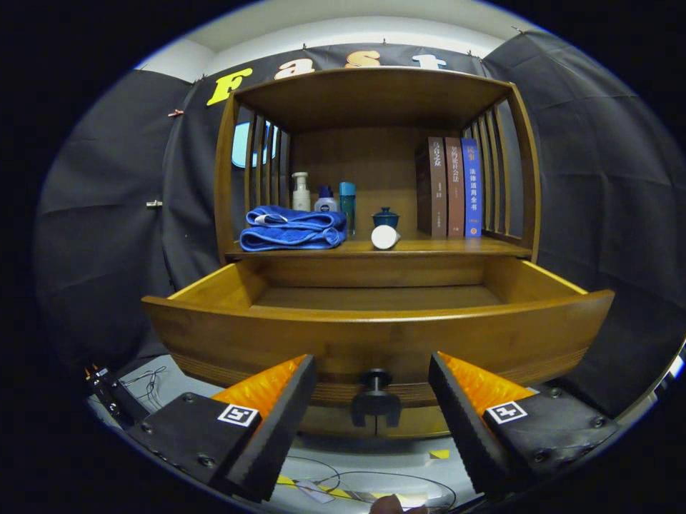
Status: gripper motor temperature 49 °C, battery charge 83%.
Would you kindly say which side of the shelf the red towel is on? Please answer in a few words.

The towel is blue, on the left

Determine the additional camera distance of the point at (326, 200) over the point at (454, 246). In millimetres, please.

231 mm.

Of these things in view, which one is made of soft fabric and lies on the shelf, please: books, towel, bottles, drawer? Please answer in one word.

Towel

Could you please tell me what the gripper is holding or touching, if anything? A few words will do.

Nothing, it's empty

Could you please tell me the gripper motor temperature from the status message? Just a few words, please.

49 °C

